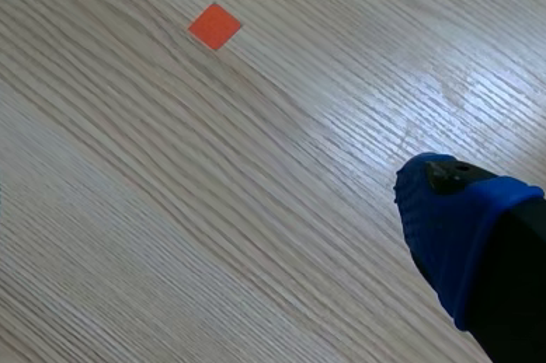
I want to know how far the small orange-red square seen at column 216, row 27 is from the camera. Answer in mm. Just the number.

272

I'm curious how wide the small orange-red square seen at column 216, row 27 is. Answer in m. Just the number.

0.019

